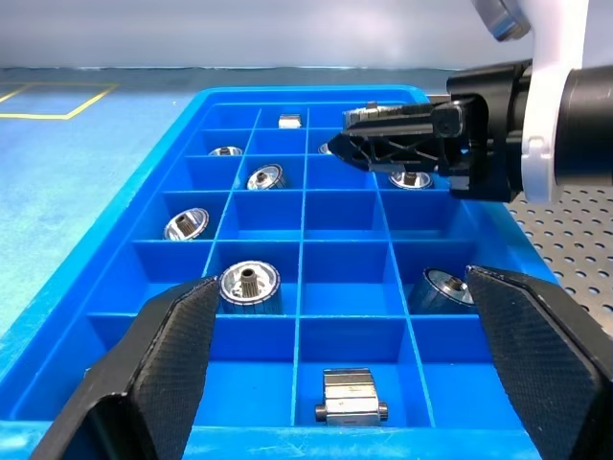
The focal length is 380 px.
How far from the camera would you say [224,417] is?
0.563 ft

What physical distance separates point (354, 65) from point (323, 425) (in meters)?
0.661

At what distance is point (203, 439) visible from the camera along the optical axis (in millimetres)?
113

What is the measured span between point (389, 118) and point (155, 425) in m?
0.168

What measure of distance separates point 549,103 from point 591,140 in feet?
0.068

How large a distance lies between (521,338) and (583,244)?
0.255 metres

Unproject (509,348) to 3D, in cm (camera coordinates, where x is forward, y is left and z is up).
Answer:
(8.5, -4.5, -2.6)

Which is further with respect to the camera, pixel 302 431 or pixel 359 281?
pixel 359 281

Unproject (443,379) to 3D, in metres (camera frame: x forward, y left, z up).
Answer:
(0.188, -0.068, -0.074)

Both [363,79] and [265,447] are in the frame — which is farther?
[363,79]

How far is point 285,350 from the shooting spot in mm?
191

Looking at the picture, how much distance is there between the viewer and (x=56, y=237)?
298 millimetres

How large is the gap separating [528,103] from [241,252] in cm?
16.2

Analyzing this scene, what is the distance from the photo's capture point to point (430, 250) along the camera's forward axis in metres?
0.223

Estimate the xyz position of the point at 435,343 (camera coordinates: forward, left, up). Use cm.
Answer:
(18.7, -6.3, -5.5)

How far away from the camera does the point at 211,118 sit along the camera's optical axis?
1.277 feet

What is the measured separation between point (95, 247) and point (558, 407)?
7.78 inches

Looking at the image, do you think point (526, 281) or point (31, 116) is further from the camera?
point (31, 116)

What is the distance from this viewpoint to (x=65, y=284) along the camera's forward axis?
0.552 ft

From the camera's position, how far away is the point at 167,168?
10.91 inches

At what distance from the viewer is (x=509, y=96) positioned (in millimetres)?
154

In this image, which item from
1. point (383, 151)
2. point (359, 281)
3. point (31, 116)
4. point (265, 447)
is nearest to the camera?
point (265, 447)

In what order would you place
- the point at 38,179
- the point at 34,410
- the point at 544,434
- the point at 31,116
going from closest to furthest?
the point at 544,434 → the point at 34,410 → the point at 38,179 → the point at 31,116
